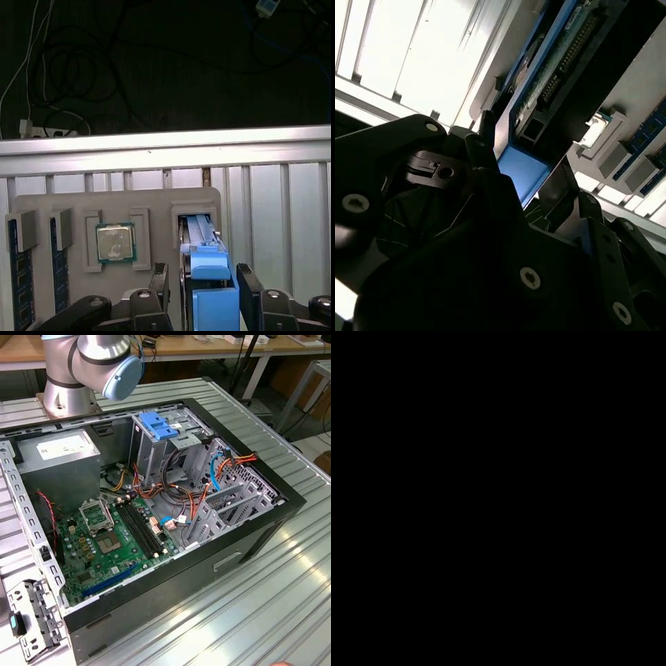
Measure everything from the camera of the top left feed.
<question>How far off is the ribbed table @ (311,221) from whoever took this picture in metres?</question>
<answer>0.279 m</answer>
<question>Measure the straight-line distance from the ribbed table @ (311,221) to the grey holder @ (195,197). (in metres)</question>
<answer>0.124 m</answer>
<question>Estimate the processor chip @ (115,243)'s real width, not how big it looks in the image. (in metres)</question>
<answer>0.037 m</answer>
